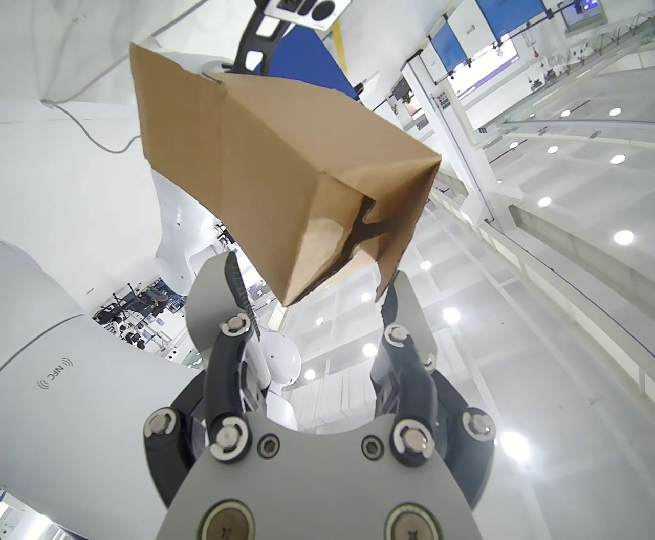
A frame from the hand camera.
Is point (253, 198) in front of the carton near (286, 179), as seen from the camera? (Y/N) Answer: N
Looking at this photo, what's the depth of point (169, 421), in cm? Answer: 7.4cm from the camera.
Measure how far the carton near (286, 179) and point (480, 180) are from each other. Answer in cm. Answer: Looks like 740.4cm.
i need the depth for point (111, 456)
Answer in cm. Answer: Around 23.5cm.
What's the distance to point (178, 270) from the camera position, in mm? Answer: Depth: 443mm.
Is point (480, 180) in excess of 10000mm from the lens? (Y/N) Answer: N
